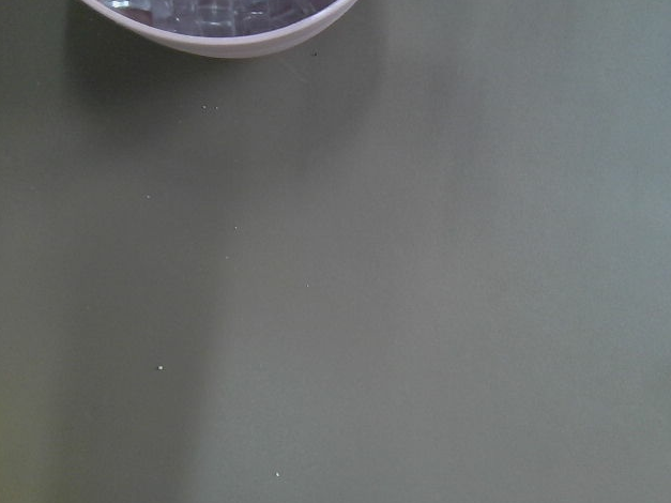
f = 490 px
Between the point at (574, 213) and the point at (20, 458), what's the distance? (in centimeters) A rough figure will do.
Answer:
40
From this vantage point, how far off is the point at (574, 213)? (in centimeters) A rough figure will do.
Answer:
34
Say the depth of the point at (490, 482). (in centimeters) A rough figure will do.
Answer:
34
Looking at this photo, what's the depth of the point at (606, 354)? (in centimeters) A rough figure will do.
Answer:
34
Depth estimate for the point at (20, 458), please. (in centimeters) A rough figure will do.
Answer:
32
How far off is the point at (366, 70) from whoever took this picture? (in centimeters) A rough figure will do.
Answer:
33
